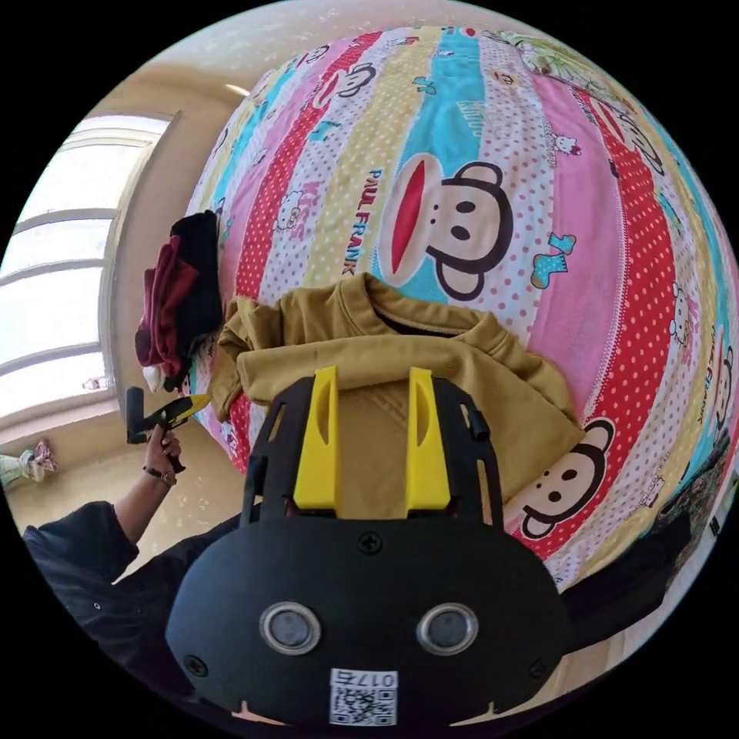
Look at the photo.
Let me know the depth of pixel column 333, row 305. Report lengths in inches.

approx. 9.5 inches

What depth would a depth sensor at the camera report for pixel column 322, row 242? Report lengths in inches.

approx. 10.3 inches

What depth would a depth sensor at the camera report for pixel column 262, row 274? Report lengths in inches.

approx. 12.5 inches

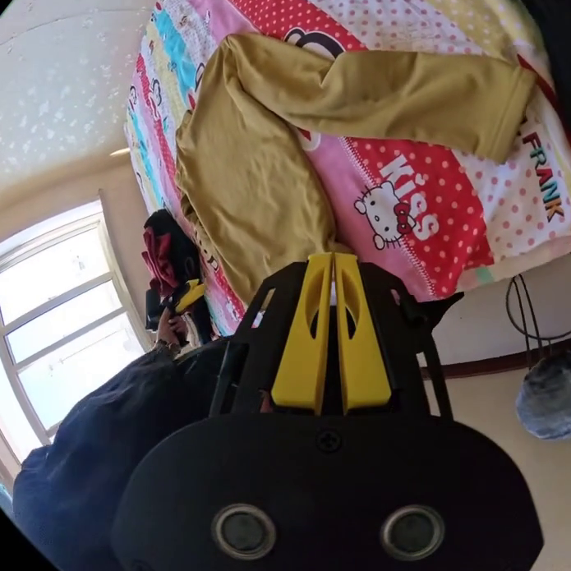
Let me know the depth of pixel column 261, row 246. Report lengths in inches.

approx. 17.4 inches

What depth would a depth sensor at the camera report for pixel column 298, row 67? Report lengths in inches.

approx. 9.0 inches

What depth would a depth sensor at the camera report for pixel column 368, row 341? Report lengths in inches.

approx. 2.9 inches

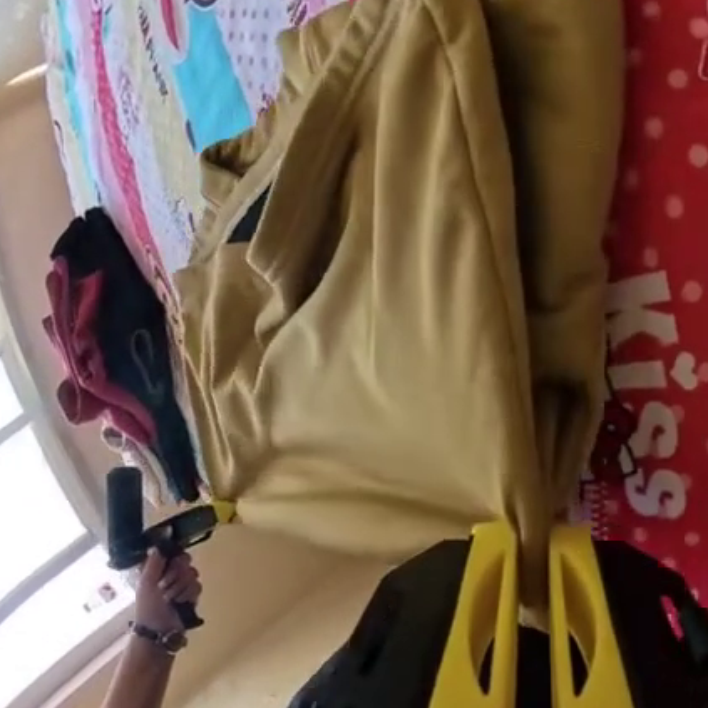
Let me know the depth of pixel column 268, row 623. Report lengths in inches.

approx. 60.4 inches

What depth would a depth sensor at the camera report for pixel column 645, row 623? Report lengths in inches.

approx. 2.4 inches

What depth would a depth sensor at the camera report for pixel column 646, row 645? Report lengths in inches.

approx. 2.2 inches

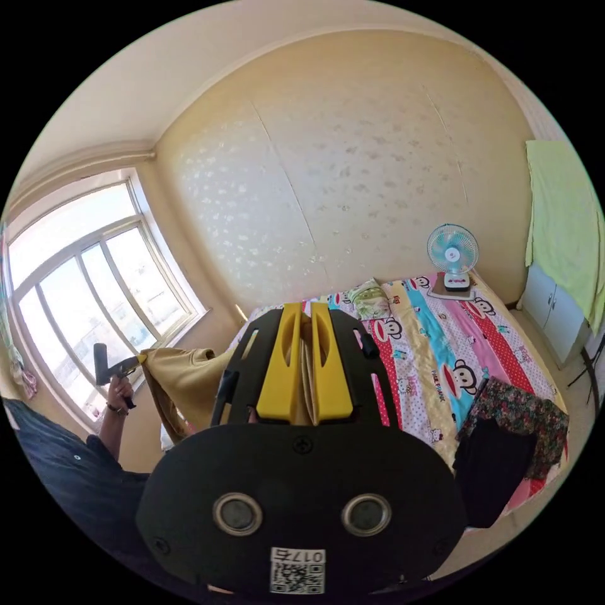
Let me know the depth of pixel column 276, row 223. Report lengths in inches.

approx. 46.2 inches

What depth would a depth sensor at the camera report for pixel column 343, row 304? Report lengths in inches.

approx. 48.4 inches

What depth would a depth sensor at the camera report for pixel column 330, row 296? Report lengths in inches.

approx. 54.7 inches

